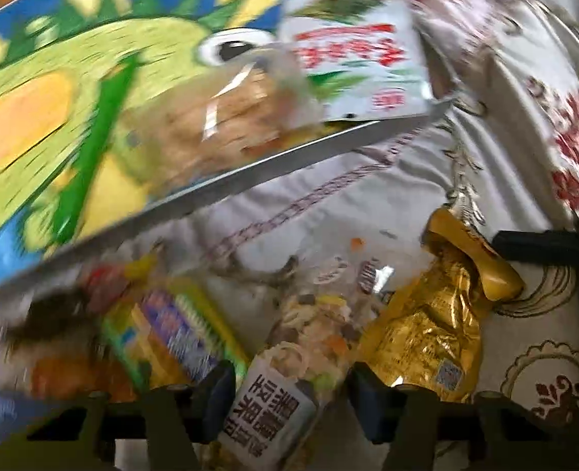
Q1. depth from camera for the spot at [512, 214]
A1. The distance between the lens and the spot at [512, 214] is 20.3 centimetres.

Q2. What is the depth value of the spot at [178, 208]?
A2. Along the camera's viewing axis, the spot at [178, 208] is 18.5 centimetres out.

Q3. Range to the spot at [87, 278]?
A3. Measured from the camera, the spot at [87, 278] is 17.4 centimetres away.

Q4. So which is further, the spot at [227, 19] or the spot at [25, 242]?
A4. Checking the spot at [227, 19] against the spot at [25, 242], the farther from the camera turns out to be the spot at [227, 19].

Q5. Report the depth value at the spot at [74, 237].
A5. The distance between the lens and the spot at [74, 237] is 19.1 centimetres.

